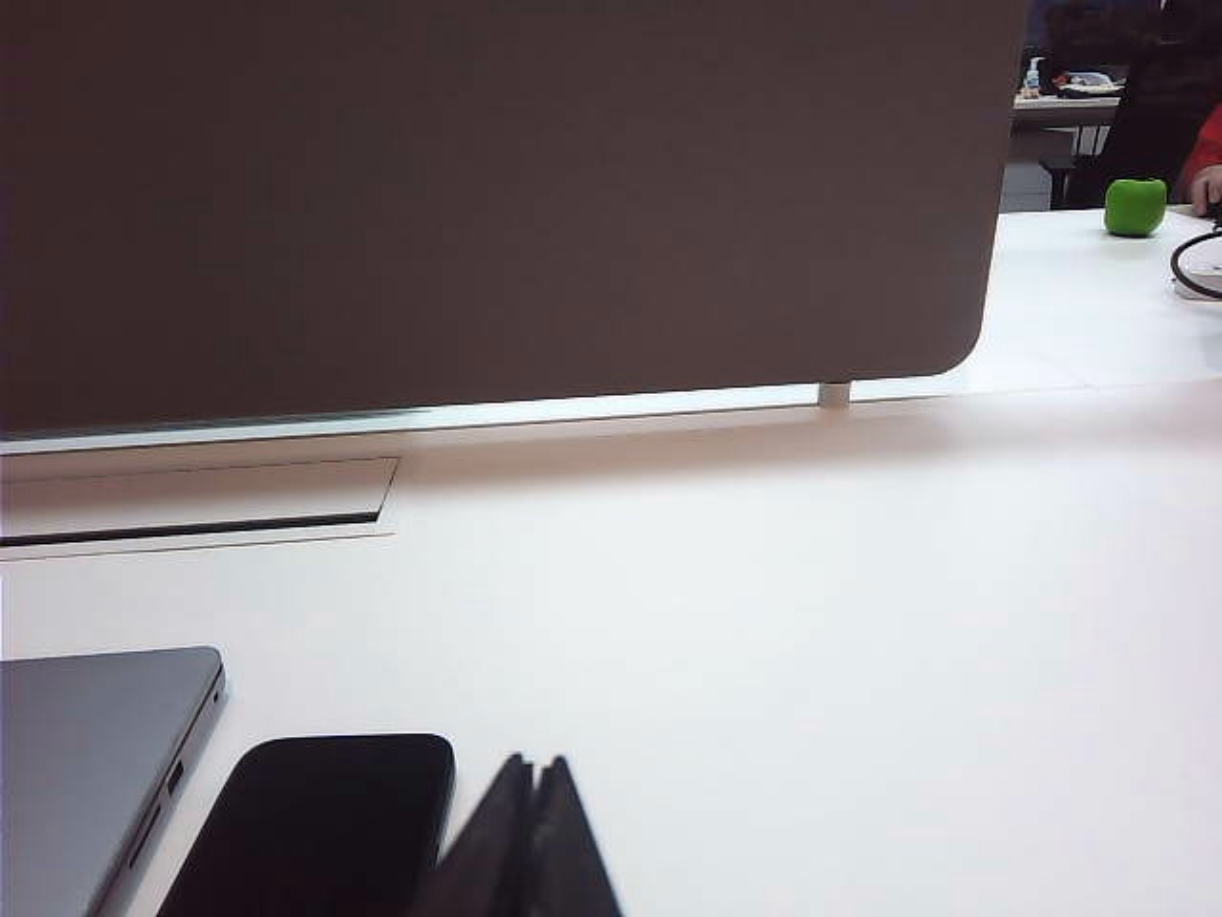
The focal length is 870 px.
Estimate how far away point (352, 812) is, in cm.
29.9
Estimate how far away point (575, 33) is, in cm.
51.0
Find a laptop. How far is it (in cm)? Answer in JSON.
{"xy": [104, 730], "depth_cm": 32.9}
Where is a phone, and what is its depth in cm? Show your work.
Pixel: (325, 826)
Edges: (203, 825), (443, 825)
Apparent size = 443 - 203 = 240 px
Actual size ~ 8.2 cm
Depth = focal length * actual size / apparent size = 870 * 8.2 / 240 = 29.7 cm
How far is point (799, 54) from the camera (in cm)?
52.6
